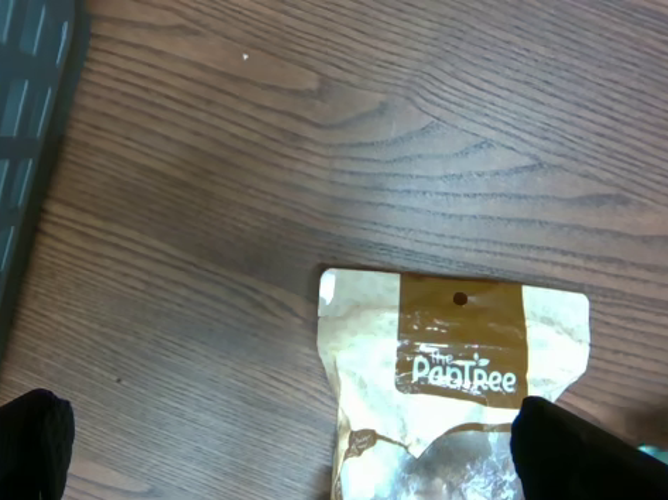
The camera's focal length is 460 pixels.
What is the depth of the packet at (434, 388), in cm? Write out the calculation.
Physical size ≈ 12.3 cm
Opposite edges: (332, 388), (565, 388)
Size in pixels = 565 - 332 = 233 px
Depth = focal length · physical size / size in pixels = 460 · 12.3 / 233 = 24.3 cm
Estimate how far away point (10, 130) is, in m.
0.212
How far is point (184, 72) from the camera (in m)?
0.261
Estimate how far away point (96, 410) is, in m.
0.300
